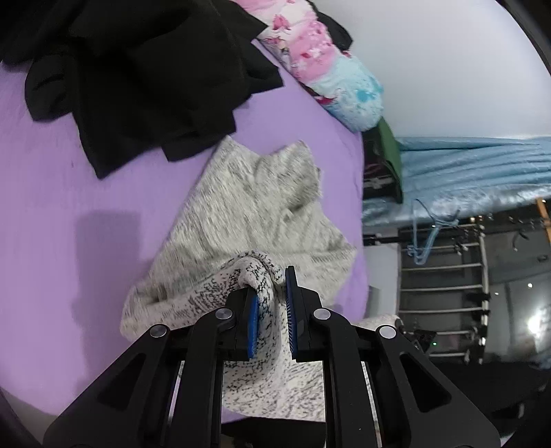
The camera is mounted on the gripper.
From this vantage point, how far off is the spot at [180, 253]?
0.271 m.
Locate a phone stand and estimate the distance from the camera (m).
I'd need a view that shows the phone stand, and this one doesn't.
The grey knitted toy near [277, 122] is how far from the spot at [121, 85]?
I can't answer that: there isn't a grey knitted toy in the photo.
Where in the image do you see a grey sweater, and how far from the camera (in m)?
[248, 206], 0.358 m
